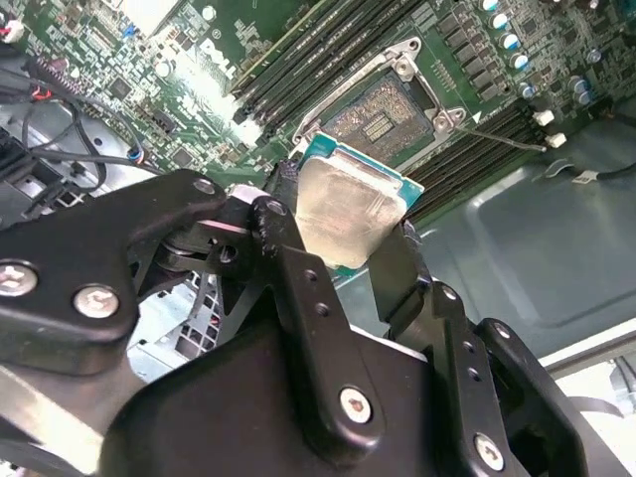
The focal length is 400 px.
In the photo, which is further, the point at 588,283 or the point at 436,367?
the point at 588,283

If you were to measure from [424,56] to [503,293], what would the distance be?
151 millimetres

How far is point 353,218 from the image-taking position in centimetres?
14.8

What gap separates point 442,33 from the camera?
0.23 meters

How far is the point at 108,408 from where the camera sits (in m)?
0.06

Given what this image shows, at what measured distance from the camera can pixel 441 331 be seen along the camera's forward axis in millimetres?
98

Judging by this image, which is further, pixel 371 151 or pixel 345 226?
pixel 371 151

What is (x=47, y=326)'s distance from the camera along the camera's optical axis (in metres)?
0.05

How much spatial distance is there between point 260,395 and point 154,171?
0.25 m

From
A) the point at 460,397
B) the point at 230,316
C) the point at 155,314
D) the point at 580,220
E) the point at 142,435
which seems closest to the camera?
the point at 142,435

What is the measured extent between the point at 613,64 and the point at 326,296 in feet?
0.89

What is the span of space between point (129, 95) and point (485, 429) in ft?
0.91

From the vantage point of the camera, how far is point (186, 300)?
0.26 metres

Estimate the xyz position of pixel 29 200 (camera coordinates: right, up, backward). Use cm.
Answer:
(-16.2, 2.1, -22.1)

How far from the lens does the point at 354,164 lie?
0.451ft

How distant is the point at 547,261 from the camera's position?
0.738 ft

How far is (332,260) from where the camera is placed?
0.16m

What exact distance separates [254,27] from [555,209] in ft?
0.71

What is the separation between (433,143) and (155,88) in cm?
19.1

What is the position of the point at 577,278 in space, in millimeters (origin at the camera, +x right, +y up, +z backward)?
(138, -22, -205)

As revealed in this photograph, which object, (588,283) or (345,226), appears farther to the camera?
(588,283)

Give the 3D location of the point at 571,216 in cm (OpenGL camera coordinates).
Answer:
(15.3, 1.2, -23.4)

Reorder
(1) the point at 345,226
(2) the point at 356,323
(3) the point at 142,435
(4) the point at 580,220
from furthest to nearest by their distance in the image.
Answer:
(2) the point at 356,323 > (4) the point at 580,220 > (1) the point at 345,226 > (3) the point at 142,435
